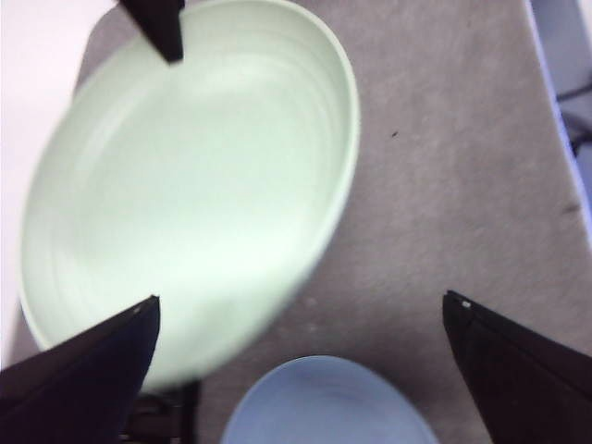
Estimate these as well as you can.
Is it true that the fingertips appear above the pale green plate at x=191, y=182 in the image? No.
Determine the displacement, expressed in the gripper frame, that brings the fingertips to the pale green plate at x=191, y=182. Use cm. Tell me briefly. Estimate: 6.5 centimeters left, 0.7 centimeters up and 12.5 centimeters forward.
